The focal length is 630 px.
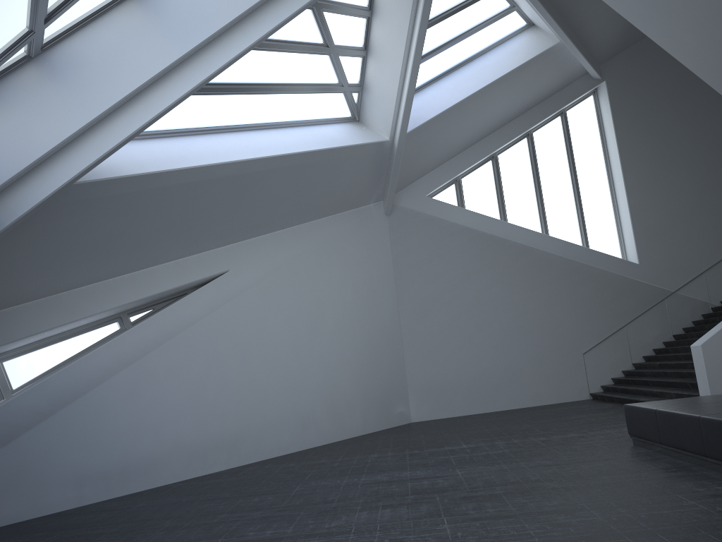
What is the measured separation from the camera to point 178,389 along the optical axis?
10528 mm

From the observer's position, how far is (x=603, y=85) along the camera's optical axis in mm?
19714

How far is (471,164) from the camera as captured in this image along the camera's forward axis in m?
18.0

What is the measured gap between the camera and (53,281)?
928cm

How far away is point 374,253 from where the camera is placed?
16.3 metres

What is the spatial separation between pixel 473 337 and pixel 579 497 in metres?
11.1

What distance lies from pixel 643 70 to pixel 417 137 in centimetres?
895

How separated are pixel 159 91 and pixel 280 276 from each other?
17.5 ft

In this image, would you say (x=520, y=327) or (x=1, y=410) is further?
(x=520, y=327)

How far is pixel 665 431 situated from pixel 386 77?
977 centimetres

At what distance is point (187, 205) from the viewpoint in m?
10.7

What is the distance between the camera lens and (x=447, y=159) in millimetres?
17832

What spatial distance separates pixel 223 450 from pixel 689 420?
7.50 metres

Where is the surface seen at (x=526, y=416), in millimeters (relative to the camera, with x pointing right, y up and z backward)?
(3898, -3416, -14740)

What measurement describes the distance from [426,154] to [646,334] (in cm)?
834

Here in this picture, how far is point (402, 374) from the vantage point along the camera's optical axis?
16.4 meters

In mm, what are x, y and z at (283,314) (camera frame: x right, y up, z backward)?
(-1622, -903, -13016)

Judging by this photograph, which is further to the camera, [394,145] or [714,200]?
[714,200]

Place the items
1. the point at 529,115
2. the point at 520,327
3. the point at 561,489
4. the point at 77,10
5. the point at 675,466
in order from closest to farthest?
the point at 561,489 → the point at 675,466 → the point at 77,10 → the point at 520,327 → the point at 529,115

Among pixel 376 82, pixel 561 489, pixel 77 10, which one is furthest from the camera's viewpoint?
pixel 376 82

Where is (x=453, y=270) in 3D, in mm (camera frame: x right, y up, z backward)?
(2571, 10, -17341)

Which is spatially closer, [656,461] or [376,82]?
[656,461]

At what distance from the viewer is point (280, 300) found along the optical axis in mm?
13035
